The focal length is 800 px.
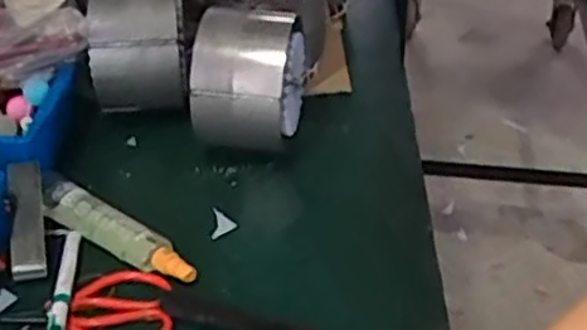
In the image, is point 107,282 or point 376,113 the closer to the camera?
point 107,282

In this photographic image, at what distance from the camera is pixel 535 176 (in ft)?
6.092

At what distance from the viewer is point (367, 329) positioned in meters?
0.715

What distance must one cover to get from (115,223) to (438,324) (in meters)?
0.325

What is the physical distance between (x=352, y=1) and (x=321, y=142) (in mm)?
384

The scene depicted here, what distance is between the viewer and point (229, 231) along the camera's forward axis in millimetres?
819

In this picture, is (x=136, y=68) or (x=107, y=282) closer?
(x=107, y=282)

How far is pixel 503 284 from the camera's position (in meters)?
1.677

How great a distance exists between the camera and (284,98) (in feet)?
2.821

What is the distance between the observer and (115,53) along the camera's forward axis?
2.876 feet

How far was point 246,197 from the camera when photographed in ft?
2.873

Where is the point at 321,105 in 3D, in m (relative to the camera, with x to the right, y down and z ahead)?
(0.035, -0.074, 0.999)

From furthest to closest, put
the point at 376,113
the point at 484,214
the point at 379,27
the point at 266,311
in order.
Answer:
the point at 484,214 → the point at 379,27 → the point at 376,113 → the point at 266,311

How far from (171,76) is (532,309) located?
1.074 meters

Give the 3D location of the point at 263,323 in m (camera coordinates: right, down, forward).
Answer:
(-0.027, 0.143, 0.723)

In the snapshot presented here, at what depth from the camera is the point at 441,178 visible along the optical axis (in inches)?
73.00

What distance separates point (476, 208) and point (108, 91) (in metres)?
1.190

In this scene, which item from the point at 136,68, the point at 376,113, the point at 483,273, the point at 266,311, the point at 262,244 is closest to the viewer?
the point at 266,311

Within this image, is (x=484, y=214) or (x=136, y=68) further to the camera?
(x=484, y=214)

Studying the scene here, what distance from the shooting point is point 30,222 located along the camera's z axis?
80.5 cm

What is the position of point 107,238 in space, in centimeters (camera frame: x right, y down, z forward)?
(-18.1, 7.2, 78.2)

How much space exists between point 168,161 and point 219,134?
2.66 inches

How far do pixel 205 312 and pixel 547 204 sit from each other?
1.421 metres
